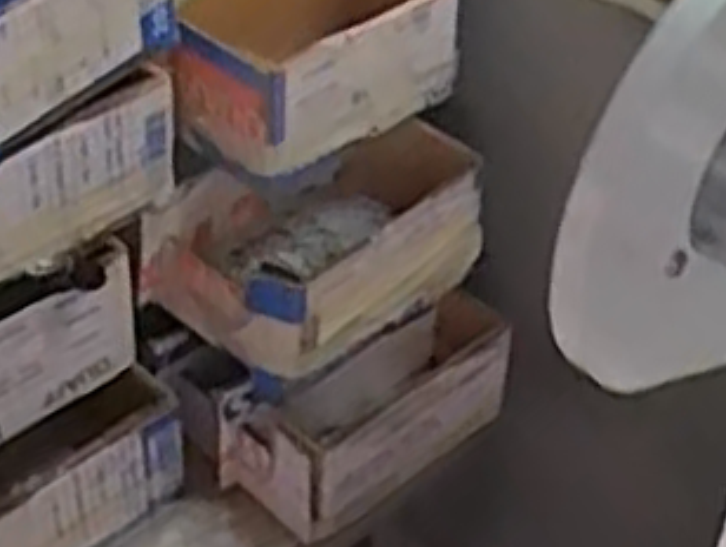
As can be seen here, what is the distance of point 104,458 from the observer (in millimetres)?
722

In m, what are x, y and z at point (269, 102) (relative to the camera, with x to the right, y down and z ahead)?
(-0.047, -0.086, 0.707)

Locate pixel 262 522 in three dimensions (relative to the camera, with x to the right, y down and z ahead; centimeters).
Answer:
(-5.5, 13.7, 78.0)

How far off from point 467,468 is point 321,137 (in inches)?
9.73

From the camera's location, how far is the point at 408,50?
2.507 ft

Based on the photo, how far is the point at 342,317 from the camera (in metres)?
0.73

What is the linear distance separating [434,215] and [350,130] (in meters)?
0.07

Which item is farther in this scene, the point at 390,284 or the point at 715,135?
the point at 390,284

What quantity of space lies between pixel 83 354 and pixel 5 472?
0.07 m

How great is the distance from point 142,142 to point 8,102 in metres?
0.10

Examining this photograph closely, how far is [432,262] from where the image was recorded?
30.22 inches

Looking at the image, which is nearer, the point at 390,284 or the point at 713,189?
the point at 713,189

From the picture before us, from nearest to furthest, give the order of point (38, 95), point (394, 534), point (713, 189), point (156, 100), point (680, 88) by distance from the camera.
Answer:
1. point (680, 88)
2. point (713, 189)
3. point (38, 95)
4. point (156, 100)
5. point (394, 534)

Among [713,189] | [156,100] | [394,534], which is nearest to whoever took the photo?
[713,189]

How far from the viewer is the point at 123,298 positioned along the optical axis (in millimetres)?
733

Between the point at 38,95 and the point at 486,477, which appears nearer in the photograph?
the point at 38,95

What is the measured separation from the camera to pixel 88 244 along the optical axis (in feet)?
2.30

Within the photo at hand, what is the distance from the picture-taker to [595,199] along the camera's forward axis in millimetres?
300

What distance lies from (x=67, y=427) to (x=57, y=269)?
0.332 feet

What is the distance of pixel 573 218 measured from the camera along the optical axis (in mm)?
302

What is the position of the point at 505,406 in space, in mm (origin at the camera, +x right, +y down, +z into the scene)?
(86, 81, 854)

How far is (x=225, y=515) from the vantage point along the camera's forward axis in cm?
78.5

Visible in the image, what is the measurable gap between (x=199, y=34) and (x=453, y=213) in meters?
0.17
